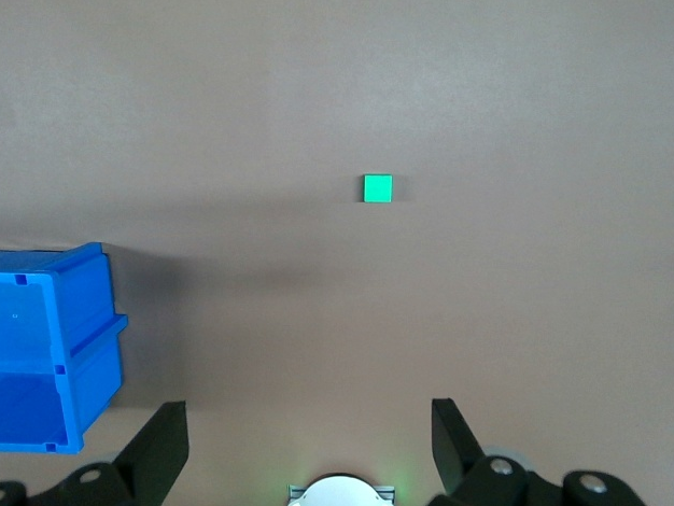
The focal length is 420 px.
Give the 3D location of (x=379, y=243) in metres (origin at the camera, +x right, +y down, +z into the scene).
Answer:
(0.061, -0.013, 0.604)

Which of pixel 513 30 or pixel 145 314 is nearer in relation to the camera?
pixel 513 30

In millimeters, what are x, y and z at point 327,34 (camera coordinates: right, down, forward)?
(-12, -279, 532)

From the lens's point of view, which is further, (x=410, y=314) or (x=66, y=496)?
(x=410, y=314)

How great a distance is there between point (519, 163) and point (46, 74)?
0.650 m

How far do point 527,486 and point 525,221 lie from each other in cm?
54.5

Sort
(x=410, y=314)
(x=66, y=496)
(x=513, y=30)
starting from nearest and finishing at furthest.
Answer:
(x=66, y=496) < (x=513, y=30) < (x=410, y=314)

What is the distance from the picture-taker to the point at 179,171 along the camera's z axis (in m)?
0.587

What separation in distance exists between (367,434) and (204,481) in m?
0.308

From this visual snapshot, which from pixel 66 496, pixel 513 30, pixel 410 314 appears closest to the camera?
pixel 66 496

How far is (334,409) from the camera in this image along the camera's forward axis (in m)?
0.681

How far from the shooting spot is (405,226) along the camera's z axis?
595 mm

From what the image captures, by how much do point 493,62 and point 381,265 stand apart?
30.6 centimetres

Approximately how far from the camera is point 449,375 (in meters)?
0.655

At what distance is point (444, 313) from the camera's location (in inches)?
24.74

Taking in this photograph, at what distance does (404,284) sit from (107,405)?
0.486m

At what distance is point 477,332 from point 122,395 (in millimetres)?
587

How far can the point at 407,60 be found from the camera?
0.537m

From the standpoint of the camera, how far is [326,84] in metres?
0.548

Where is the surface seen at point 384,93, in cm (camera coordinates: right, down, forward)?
(6.3, -21.0, 54.8)

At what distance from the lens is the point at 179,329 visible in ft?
2.142

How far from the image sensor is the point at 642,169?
561 mm
